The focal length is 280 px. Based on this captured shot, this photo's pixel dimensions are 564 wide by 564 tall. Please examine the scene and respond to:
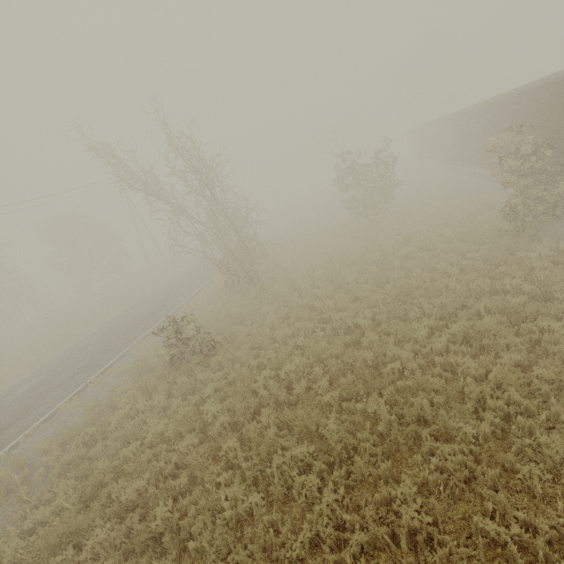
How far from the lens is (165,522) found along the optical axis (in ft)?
18.7

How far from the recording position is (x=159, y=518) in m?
5.51

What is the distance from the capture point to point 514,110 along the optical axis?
13.2 m

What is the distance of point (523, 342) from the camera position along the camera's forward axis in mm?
6871

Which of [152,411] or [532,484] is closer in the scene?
[532,484]

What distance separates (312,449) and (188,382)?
578 centimetres

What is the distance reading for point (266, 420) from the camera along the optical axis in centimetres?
731

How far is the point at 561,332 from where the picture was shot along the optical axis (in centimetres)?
651

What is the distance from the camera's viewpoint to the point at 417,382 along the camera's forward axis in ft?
22.2

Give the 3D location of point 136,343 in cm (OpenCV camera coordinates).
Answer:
(-788, 331, 1523)

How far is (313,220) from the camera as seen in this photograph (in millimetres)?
29359

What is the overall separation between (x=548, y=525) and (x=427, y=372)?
303 centimetres

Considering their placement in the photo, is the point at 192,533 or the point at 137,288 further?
the point at 137,288

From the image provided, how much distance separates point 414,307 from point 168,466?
27.6 ft

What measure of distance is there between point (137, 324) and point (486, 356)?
17997 mm

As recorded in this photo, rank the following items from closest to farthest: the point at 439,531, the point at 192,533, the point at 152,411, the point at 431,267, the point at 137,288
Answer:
1. the point at 439,531
2. the point at 192,533
3. the point at 152,411
4. the point at 431,267
5. the point at 137,288

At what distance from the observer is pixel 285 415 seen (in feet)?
24.1

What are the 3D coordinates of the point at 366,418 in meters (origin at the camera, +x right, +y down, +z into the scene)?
(1.97, 3.19, 6.61)

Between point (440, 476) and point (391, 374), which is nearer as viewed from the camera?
point (440, 476)

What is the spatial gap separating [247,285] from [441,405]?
1315 centimetres

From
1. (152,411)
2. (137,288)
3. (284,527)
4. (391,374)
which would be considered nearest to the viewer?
(284,527)

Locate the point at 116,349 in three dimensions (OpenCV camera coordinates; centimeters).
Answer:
(-897, 366, 1531)
